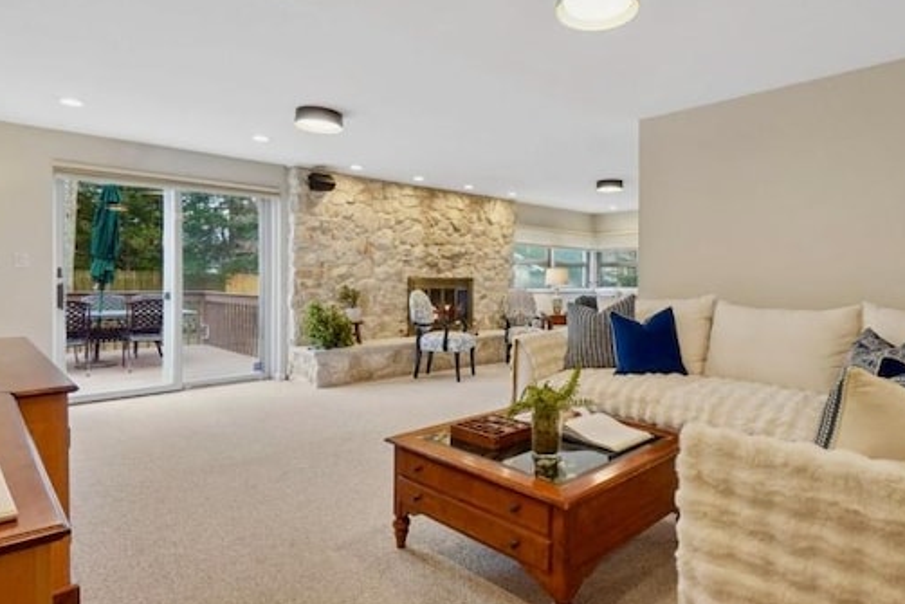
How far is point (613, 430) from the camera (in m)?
2.227
